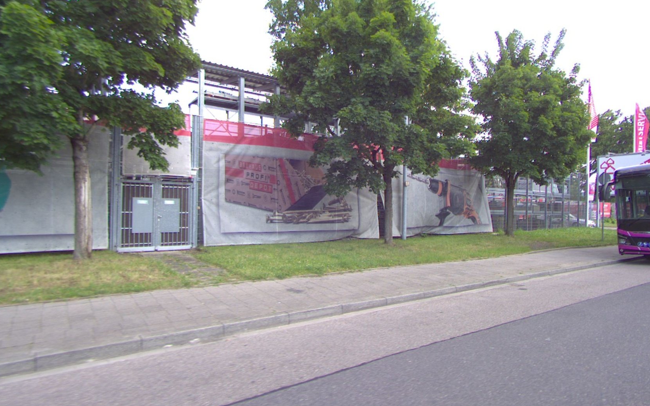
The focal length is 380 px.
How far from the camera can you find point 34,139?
20.8 ft

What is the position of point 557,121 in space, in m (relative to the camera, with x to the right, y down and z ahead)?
(9.33, -3.14, 15.87)

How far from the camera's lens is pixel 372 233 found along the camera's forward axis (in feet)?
54.5

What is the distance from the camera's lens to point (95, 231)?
10100 millimetres

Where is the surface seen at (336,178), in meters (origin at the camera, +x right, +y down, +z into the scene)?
(0.37, -0.75, 12.13)

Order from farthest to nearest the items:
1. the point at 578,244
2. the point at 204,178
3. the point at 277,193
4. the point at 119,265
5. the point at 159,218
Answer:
the point at 578,244 > the point at 277,193 > the point at 204,178 > the point at 159,218 > the point at 119,265

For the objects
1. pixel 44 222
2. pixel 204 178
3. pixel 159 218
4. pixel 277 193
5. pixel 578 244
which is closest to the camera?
pixel 44 222

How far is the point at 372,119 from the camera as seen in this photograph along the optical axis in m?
10.4

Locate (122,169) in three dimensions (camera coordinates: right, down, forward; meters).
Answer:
(-5.85, -0.91, 10.85)

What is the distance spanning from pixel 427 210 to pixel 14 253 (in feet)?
51.2

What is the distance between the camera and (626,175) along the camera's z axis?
1313 centimetres

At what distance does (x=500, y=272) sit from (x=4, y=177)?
12.0 m

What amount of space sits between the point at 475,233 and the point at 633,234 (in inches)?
236

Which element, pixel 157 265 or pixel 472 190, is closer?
pixel 157 265

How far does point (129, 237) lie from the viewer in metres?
11.0

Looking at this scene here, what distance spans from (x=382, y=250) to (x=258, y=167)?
507 cm

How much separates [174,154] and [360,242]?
658 cm

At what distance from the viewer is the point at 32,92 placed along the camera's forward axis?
6467 millimetres

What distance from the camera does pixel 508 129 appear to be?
1672cm

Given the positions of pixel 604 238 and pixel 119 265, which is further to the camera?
pixel 604 238

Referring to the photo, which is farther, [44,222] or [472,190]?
[472,190]

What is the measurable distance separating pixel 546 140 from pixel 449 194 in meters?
4.78

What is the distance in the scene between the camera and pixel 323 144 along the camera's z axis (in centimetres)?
1329
